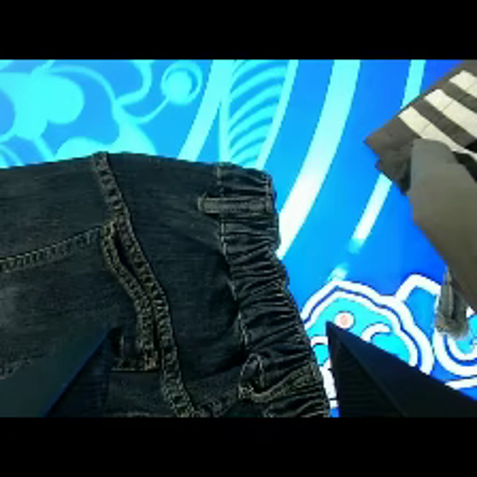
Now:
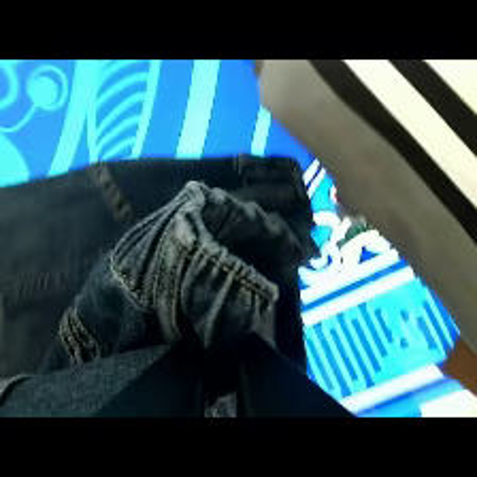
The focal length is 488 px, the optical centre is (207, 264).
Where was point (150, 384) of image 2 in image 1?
on the gripper
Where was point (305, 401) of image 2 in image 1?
on the gripper
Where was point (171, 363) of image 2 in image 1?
on the gripper
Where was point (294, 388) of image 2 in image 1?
on the gripper
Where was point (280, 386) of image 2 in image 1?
on the gripper
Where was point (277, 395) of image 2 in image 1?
on the gripper
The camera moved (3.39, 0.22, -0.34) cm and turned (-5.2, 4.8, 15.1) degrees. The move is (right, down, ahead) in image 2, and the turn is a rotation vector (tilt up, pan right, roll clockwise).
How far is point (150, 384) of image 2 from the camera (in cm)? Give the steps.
In image 1: it moves with the camera, so can't triangulate
Depth ~ 11.5 cm
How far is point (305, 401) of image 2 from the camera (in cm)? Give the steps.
In image 1: it moves with the camera, so can't triangulate
Depth ~ 10.8 cm
